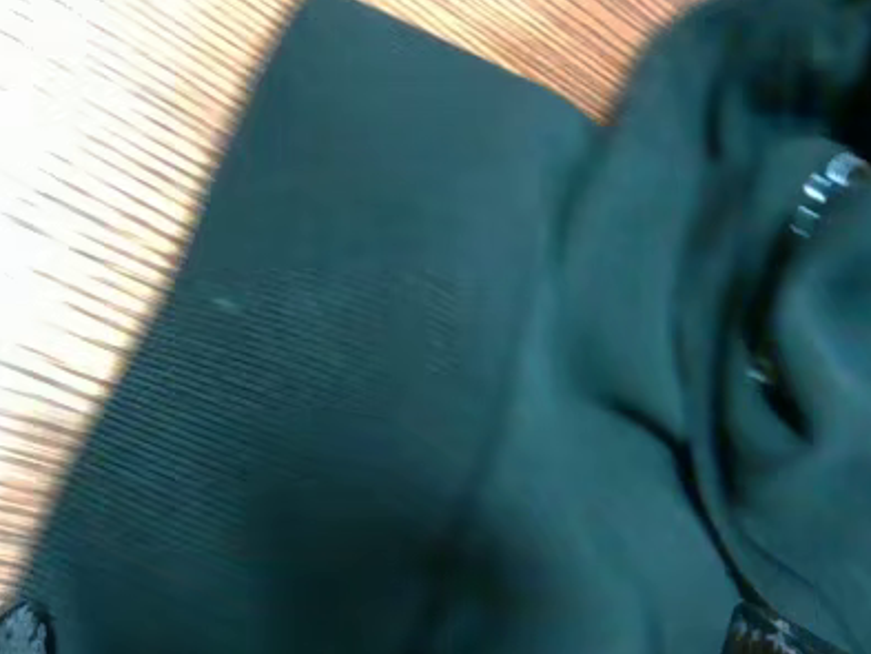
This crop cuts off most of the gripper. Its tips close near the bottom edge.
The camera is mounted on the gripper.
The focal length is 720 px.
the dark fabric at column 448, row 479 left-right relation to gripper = right
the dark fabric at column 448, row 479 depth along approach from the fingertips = 43 millimeters
